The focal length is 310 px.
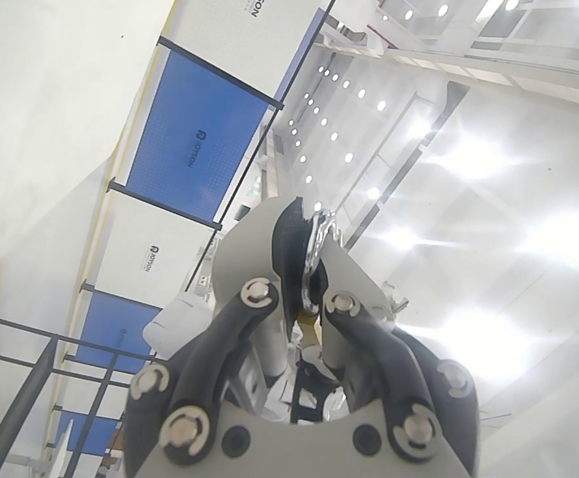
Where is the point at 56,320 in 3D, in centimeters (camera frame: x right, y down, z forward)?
(-238.0, 83.6, 327.2)

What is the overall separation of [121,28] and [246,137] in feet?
9.058

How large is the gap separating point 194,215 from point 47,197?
3.153 meters

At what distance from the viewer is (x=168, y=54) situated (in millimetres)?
2598

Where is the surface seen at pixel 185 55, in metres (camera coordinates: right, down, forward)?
(-0.889, -1.556, 2.603)

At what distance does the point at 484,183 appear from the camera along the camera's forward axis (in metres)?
3.992

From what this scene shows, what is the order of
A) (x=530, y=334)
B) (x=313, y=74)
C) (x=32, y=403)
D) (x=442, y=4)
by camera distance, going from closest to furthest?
(x=32, y=403), (x=530, y=334), (x=442, y=4), (x=313, y=74)

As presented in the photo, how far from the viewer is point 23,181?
0.988 feet

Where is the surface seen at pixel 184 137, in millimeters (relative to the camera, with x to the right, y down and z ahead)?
(-995, -965, 2972)

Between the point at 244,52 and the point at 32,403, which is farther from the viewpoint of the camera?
the point at 244,52

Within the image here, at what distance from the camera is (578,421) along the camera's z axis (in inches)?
105.88

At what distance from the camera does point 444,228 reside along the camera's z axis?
4.310 meters

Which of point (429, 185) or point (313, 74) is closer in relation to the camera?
point (429, 185)

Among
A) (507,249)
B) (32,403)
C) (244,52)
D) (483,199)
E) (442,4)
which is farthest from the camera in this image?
(442,4)

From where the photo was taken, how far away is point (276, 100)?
2.825m

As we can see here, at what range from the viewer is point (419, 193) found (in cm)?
480.0

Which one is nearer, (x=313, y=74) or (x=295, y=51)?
(x=295, y=51)

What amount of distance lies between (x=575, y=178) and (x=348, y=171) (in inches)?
156.44

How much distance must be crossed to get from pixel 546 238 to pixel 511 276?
0.576 meters

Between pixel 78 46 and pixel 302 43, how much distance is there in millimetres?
2755

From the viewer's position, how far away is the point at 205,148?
304.0 cm

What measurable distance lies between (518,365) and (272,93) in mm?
3829

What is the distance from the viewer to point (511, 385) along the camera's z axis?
3.208m
